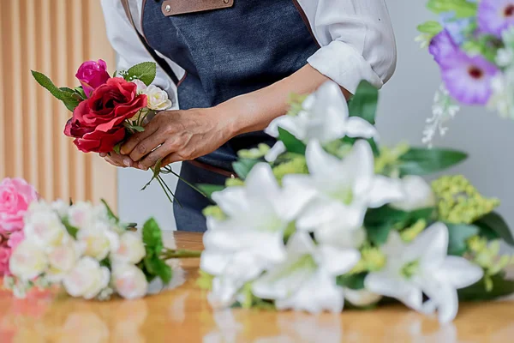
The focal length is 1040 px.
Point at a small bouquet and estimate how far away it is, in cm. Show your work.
Pixel: (110, 107)
Opposite edges: (33, 71), (177, 176)
Span in the image = √((177 − 33)² + (176 − 71)²) = 178 px
Physical span ≈ 24.9 cm
Depth = focal length × physical span ÷ span in the image = 1040 × 24.9 ÷ 178 = 145.5 cm
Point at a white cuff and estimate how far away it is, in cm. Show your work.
Pixel: (343, 66)
Opposite edges: (315, 52), (383, 84)
Span in the image = √((383 − 315)² + (84 − 52)²) = 75 px
Physical span ≈ 12.2 cm
Depth = focal length × physical span ÷ span in the image = 1040 × 12.2 ÷ 75 = 169.2 cm
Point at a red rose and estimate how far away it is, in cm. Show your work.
Pixel: (104, 116)
Opposite edges: (76, 145), (134, 84)
Span in the image = √((134 − 76)² + (145 − 84)²) = 84 px
Physical span ≈ 11.6 cm
Depth = focal length × physical span ÷ span in the image = 1040 × 11.6 ÷ 84 = 143.6 cm
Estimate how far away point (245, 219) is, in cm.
104.2
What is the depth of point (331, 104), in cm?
109.0
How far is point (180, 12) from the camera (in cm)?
189.4
